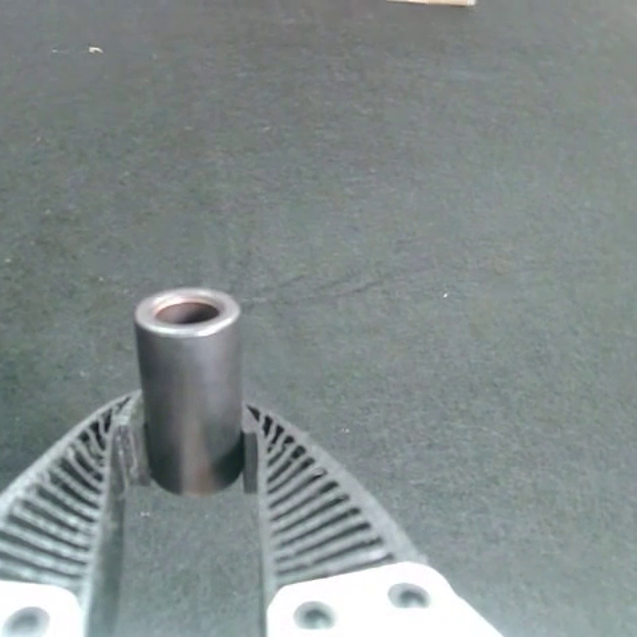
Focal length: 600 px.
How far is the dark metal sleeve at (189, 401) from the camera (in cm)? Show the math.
True size ≈ 4.1 cm
Opposite edges: (187, 288), (191, 494)
Size in pixels = √((191 − 187)² + (494 − 288)²) = 206 px
Depth = focal length × true size / size in pixels = 600 × 4.1 / 206 = 11.9 cm
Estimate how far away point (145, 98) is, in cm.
26.3
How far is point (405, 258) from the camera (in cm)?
24.2
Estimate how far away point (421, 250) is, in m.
0.246
